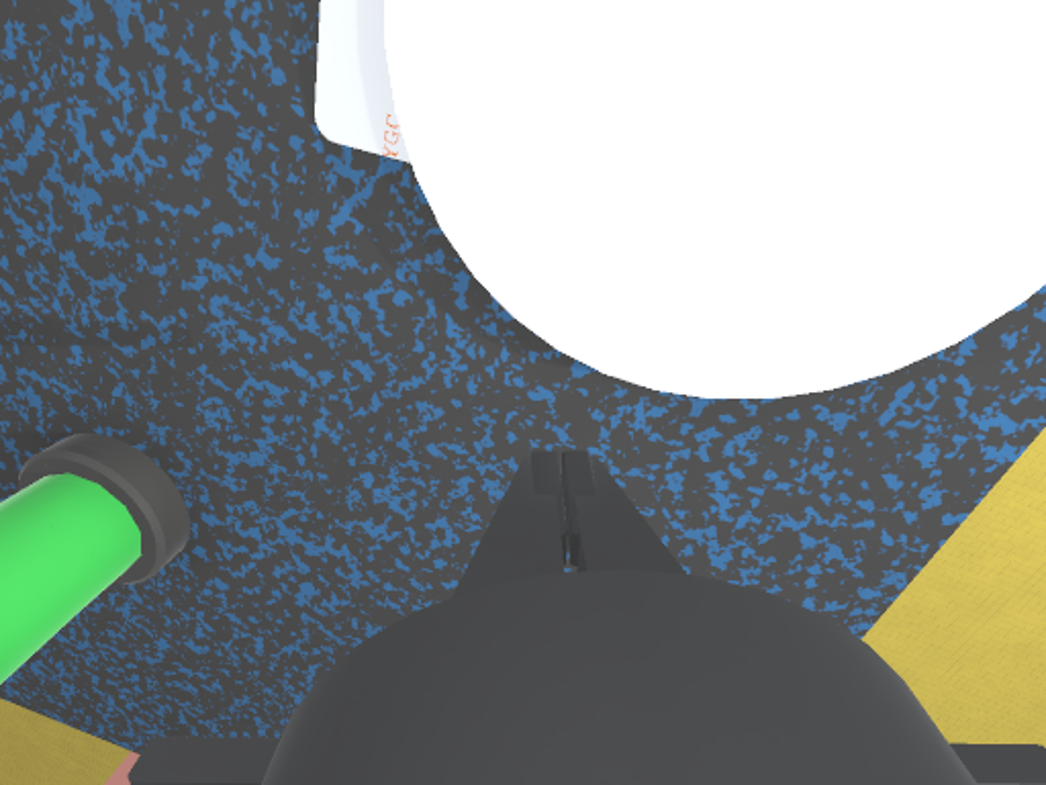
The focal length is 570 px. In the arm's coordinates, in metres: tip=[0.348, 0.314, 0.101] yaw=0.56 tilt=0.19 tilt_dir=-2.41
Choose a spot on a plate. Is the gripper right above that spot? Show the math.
Plate: at (734, 176)
Where the gripper would land: (589, 347)
Gap right in the picture ≈ 0.047 m
Gap up in the picture ≈ 0.067 m
Picture right, in the arm's axes = (cos(yaw), sin(yaw)) = (cos(0.56), sin(0.56)) = (0.847, 0.531)
Picture up, in the arm's axes = (-sin(yaw), cos(yaw)) = (-0.531, 0.847)
Move = gap right × picture right + gap up × picture up = 0.047 × (0.847, 0.531) + 0.067 × (-0.531, 0.847) = (0.004, 0.082) m
Target = tip + move = (0.348, 0.314) + (0.004, 0.082) = (0.352, 0.396) m
Distance to move = √(0.004² + 0.082²) = 0.082 m
Lined up (within 0.02 m)? 0.082 ≥ 0.02, so no
